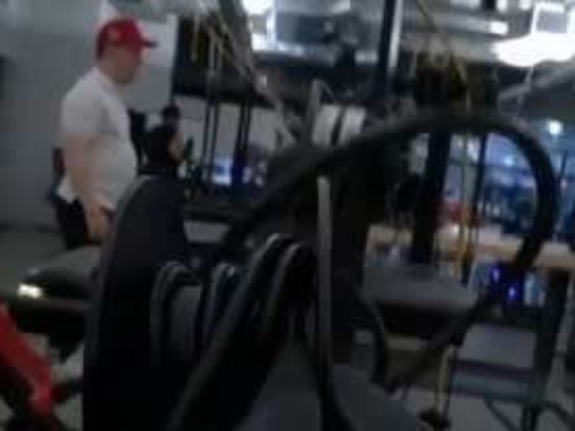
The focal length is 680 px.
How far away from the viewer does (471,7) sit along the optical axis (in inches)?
204.84

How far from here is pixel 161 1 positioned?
5.52 m

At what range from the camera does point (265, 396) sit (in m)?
0.09

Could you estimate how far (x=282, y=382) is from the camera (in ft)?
0.31

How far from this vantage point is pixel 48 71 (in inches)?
220.44

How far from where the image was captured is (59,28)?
220.68 inches

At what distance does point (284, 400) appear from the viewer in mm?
87

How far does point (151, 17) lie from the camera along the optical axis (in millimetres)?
5563

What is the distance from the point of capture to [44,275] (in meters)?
1.01
